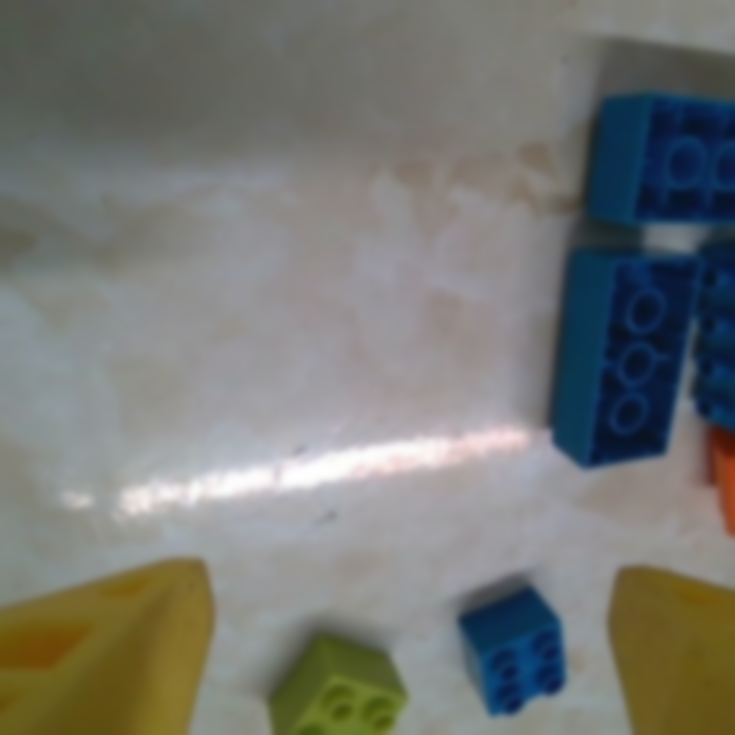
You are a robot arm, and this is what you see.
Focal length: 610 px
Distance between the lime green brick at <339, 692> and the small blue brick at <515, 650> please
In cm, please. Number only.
6.2
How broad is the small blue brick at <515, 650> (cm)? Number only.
3.6
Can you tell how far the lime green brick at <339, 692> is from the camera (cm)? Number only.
18.3
